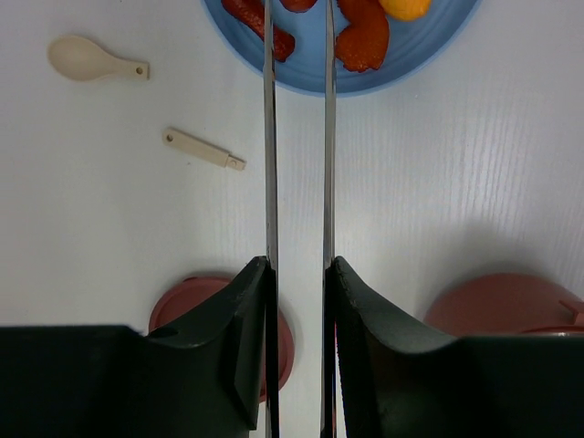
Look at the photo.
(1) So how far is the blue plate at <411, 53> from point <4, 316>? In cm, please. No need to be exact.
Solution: 47 cm.
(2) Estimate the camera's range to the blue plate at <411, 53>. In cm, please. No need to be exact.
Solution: 25 cm.
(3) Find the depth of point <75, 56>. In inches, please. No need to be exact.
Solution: 11 in.
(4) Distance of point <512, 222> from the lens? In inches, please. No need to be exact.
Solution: 11 in.
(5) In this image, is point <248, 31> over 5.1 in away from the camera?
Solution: Yes.
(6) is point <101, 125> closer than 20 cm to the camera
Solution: No.
